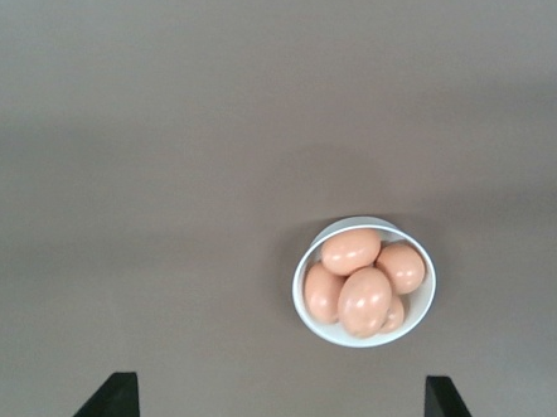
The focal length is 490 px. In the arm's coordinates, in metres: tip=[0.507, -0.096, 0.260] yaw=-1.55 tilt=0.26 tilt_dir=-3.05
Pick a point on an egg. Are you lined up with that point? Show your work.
Egg: at (353, 250)
Going straight down, the gripper lands at: (296, 165)
Offset right in the picture ~ 0.045 m
Offset up in the picture ~ -0.058 m
Picture right, in the arm's axes = (cos(yaw), sin(yaw)) = (cos(-1.55), sin(-1.55)) = (0.021, -1.000)
Picture up, in the arm's axes = (-sin(yaw), cos(yaw)) = (1.000, 0.021)
Move = offset right * picture right + offset up * picture up = 0.045 * (0.021, -1.000) + (-0.058) * (1.000, 0.021) = (-0.057, -0.046) m
Target = tip + move = (0.507, -0.096) + (-0.057, -0.046) = (0.450, -0.142) m
Distance to move = sqrt((-0.057)**2 + (-0.046)**2) = 0.073 m
Lined up (within 0.02 m)? 0.073 >= 0.02, so no
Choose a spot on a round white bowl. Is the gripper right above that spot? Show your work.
Round white bowl: at (420, 300)
Going straight down, the gripper lands at: (296, 165)
Offset right in the picture ~ 0.104 m
Offset up in the picture ~ -0.110 m
Picture right, in the arm's axes = (cos(yaw), sin(yaw)) = (cos(-1.55), sin(-1.55)) = (0.021, -1.000)
Picture up, in the arm's axes = (-sin(yaw), cos(yaw)) = (1.000, 0.021)
Move = offset right * picture right + offset up * picture up = 0.104 * (0.021, -1.000) + (-0.110) * (1.000, 0.021) = (-0.108, -0.106) m
Target = tip + move = (0.507, -0.096) + (-0.108, -0.106) = (0.399, -0.202) m
Distance to move = sqrt((-0.108)**2 + (-0.106)**2) = 0.151 m
Lined up (within 0.02 m)? 0.151 >= 0.02, so no
